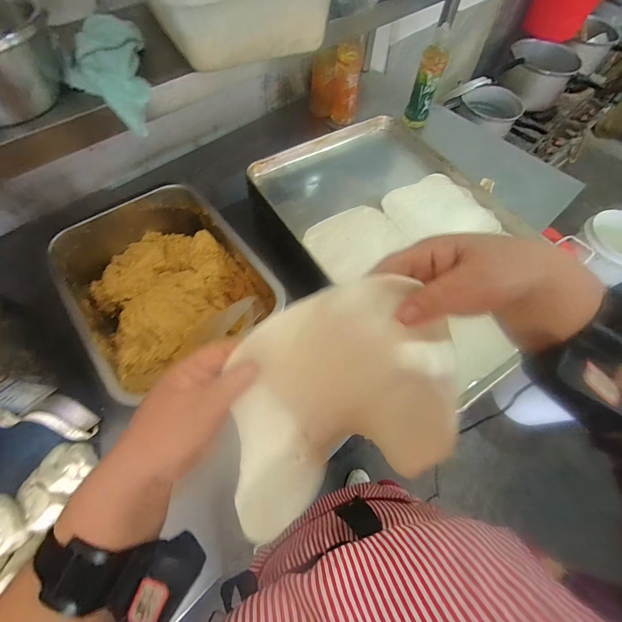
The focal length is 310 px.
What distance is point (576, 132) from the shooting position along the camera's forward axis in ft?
5.81

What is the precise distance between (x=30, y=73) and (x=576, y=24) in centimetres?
219.6

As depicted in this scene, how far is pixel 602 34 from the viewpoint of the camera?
1.55m

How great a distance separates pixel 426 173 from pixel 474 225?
0.18 metres

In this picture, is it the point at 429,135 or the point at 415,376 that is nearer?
the point at 415,376

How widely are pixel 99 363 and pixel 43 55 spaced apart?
398 mm

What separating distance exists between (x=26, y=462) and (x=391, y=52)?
5.110ft

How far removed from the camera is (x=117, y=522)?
0.685 ft

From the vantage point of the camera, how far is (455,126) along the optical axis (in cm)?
93.1

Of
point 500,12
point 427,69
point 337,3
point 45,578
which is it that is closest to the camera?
point 45,578

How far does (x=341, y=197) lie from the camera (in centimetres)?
71.3

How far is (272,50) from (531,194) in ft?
2.34

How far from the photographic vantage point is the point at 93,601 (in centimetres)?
20.3

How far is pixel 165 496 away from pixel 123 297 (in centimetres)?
38.6

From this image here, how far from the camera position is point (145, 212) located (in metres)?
0.57

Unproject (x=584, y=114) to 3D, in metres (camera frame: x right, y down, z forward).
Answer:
(1.531, -1.101, 1.755)

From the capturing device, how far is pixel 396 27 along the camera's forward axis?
1.09 meters

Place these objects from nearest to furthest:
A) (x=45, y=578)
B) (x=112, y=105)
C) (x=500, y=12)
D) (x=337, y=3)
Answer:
(x=45, y=578) → (x=112, y=105) → (x=337, y=3) → (x=500, y=12)

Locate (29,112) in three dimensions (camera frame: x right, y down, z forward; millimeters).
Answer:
(-380, -268, 422)

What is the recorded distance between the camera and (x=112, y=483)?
21.1cm

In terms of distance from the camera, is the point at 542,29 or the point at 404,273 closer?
the point at 404,273

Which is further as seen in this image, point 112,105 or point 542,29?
point 542,29

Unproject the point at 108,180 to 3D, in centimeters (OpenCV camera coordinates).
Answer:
(-50.4, -32.6, 78.0)
